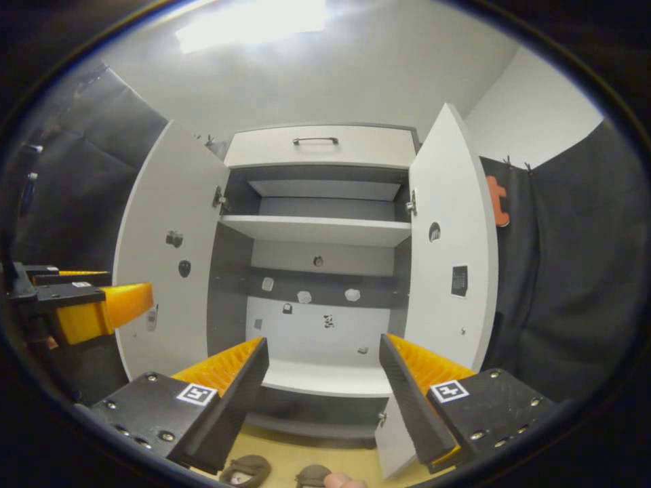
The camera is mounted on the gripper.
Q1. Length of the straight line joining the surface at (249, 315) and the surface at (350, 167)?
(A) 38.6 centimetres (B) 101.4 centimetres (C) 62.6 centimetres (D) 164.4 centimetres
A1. C

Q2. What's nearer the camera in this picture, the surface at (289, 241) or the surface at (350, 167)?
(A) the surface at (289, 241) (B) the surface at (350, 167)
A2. B

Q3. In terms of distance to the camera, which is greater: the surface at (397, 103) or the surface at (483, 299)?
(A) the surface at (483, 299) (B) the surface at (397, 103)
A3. B

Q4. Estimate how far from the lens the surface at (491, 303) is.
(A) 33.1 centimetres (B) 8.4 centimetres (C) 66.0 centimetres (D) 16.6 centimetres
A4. D

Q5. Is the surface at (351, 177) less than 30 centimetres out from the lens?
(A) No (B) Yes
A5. A

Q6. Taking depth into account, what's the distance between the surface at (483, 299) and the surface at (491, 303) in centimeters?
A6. 1.1 centimetres

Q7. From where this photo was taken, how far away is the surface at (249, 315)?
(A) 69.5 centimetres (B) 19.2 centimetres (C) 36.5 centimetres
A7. A

